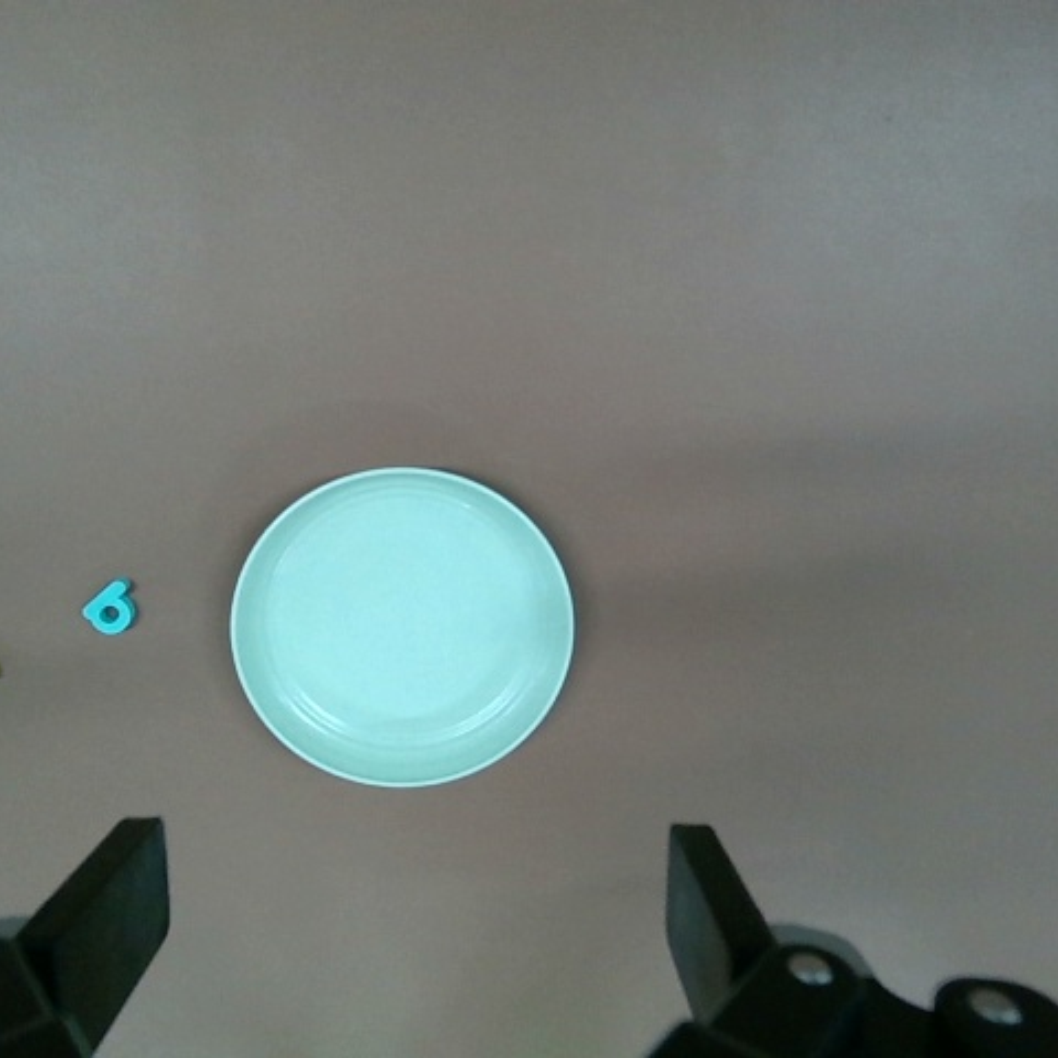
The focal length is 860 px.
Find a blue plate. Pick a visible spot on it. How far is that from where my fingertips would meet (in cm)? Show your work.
Where the fingertips would meet: at (425, 843), depth ≈ 16.4 cm
Blue plate: at (404, 607), depth ≈ 51.1 cm
Forward = object depth - fingertip depth = 51.1 - 16.4 = 34.7 cm
Right of the fingertips ≈ -3.5 cm
Down from the fingertips ≈ -1.5 cm
Total distance = √(forward² + right² + down²) = √(34.7² + (-3.5)² + (-1.5)²) = 34.9 cm
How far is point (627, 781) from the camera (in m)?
0.553
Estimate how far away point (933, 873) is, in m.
0.581
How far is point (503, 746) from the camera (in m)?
0.517
